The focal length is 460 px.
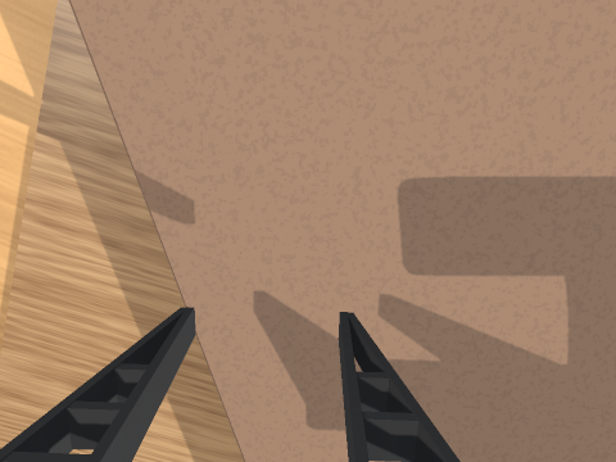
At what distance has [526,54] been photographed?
11.6 cm

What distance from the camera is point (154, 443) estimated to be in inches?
7.27

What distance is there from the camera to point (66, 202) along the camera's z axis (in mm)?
155

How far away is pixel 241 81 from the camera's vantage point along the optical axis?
0.118 m

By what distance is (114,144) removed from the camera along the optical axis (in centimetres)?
15.0

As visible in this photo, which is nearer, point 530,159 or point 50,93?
point 530,159

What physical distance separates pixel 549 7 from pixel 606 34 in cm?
1.6

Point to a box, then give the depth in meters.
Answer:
[435, 211], 0.128 meters

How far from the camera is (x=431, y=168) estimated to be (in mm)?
124

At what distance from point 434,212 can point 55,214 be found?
4.88 inches

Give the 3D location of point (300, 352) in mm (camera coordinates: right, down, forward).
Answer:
(-2, 37, 141)

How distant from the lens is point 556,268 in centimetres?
13.3

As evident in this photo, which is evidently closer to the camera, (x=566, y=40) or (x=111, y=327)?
(x=566, y=40)

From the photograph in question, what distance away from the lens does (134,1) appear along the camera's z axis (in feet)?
0.369

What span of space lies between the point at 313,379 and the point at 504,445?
0.220 ft

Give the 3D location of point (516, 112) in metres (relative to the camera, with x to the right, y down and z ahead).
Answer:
(0.054, -0.031, 0.120)

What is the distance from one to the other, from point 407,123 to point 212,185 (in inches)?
2.15

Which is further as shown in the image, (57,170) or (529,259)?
(57,170)
